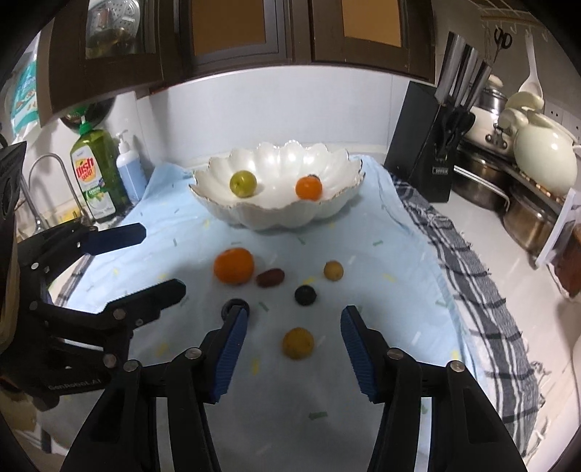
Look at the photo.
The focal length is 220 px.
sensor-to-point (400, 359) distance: 69 millimeters
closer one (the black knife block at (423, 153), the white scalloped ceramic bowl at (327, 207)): the white scalloped ceramic bowl
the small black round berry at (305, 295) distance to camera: 220 millimeters
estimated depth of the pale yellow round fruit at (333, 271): 238 millimeters
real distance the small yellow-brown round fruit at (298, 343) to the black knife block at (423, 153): 373 millimeters
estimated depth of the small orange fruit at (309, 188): 347 millimeters
